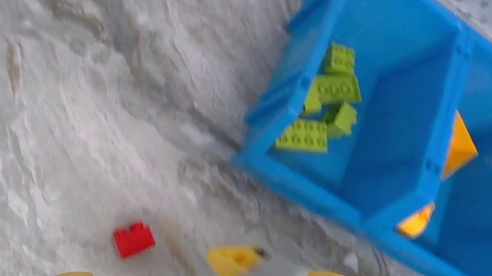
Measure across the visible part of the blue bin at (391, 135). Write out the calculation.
Physical size ≈ 24.4 cm
Edge pixels: (363, 236), (479, 34)
Apparent size = √((479 - 363)² + (236 - 34)²) = 233 px
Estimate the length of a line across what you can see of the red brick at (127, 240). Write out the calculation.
Physical size ≈ 3.4 cm
Edge pixels: (114, 247), (150, 229)
Apparent size = √((150 - 114)² + (247 - 229)²) = 40 px
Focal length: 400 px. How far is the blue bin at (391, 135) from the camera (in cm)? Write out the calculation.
Depth = focal length × physical size / apparent size = 400 × 24.4 / 233 = 41.9 cm
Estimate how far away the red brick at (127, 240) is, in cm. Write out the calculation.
Depth = focal length × physical size / apparent size = 400 × 3.4 / 40 = 34.0 cm
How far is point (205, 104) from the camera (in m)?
0.42
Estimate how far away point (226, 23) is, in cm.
44.9
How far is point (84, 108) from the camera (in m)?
0.38
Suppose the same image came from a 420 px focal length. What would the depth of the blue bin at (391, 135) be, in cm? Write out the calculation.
Depth = focal length × physical size / apparent size = 420 × 24.4 / 233 = 44.0 cm
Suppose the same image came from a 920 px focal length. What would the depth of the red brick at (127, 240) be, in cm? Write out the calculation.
Depth = focal length × physical size / apparent size = 920 × 3.4 / 40 = 78.2 cm
